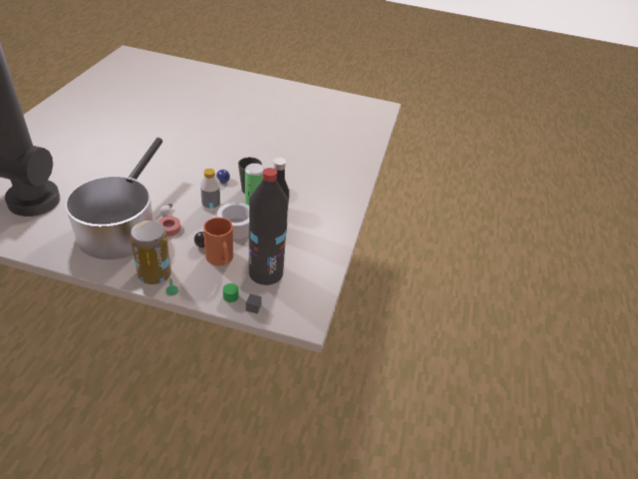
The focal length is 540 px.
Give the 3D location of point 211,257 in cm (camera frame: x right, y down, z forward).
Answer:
(-26.9, 4.6, 135.0)

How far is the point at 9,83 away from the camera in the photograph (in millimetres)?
1237

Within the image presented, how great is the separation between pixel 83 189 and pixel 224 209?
1.189ft

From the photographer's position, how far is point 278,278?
4.388 feet

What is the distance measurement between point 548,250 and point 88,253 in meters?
2.163

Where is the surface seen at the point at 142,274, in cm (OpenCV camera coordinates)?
(-42.0, 8.4, 127.5)

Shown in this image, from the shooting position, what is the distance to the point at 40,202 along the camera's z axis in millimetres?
1429

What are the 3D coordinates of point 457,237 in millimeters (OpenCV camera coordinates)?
(688, -12, 2676)

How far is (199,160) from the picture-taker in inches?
66.87

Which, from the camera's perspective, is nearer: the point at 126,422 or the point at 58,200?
the point at 58,200

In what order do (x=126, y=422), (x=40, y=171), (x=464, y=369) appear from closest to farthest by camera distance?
(x=40, y=171), (x=126, y=422), (x=464, y=369)

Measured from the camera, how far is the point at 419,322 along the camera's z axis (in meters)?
2.242

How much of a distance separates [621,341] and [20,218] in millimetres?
2288

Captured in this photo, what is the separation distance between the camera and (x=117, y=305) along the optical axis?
7.090 ft

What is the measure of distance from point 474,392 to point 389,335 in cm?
38.5

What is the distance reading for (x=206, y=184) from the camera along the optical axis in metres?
1.456

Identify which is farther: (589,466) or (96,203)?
(589,466)

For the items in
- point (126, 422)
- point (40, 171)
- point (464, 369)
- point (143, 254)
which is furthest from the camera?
point (464, 369)

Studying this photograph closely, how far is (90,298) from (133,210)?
0.870 meters

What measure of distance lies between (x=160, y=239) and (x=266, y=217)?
0.253m

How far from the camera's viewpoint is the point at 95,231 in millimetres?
1278

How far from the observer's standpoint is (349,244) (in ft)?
4.820
